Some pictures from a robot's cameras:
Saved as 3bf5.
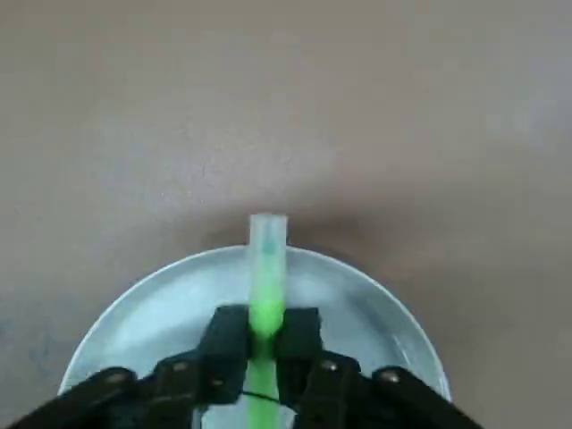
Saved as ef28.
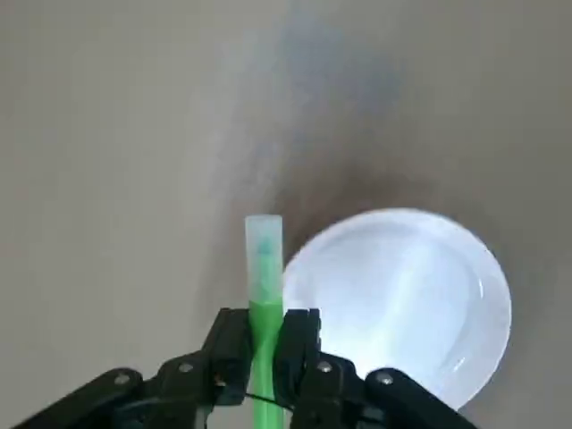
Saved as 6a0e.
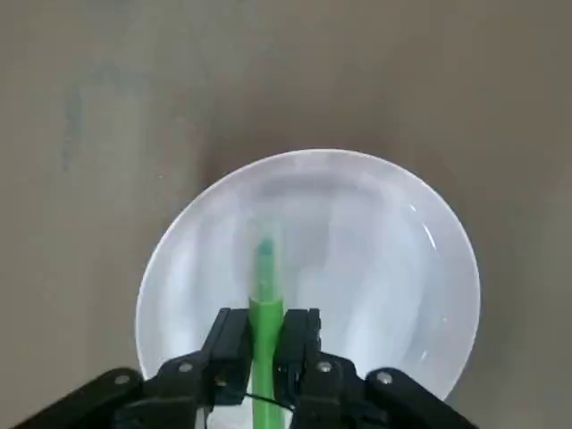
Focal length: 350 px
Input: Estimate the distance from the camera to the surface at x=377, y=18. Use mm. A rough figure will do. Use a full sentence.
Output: The estimated depth of the surface at x=377, y=18 from the camera is 176mm.
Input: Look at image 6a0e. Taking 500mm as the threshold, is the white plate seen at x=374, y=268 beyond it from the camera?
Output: no
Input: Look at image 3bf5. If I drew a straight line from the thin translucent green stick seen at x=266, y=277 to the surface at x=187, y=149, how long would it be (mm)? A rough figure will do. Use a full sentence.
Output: Going straight from the thin translucent green stick seen at x=266, y=277 to the surface at x=187, y=149 covers 80mm.
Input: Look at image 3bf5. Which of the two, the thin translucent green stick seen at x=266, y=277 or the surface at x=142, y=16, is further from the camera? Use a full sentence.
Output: Of the thin translucent green stick seen at x=266, y=277 and the surface at x=142, y=16, the one farther from the camera is the surface at x=142, y=16.
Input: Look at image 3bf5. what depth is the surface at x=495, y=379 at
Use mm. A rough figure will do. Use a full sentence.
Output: In camera coordinates, the surface at x=495, y=379 has a depth of 186mm.
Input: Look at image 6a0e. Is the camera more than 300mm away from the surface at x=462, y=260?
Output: no
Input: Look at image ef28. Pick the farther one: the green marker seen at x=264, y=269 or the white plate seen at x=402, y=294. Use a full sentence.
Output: Of the green marker seen at x=264, y=269 and the white plate seen at x=402, y=294, the one with the larger depth is the white plate.
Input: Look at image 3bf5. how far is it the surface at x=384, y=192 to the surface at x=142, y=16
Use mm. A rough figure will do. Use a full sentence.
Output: In the real scene, the surface at x=384, y=192 and the surface at x=142, y=16 are separated by 150mm, point to point.
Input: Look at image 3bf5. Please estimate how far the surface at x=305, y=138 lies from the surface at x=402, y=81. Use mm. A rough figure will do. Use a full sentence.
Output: The real-world distance between the surface at x=305, y=138 and the surface at x=402, y=81 is approximately 59mm.
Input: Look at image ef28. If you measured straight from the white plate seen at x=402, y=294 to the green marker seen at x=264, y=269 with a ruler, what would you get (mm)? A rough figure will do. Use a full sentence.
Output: Measured point to point, the white plate seen at x=402, y=294 and the green marker seen at x=264, y=269 are 170mm apart.
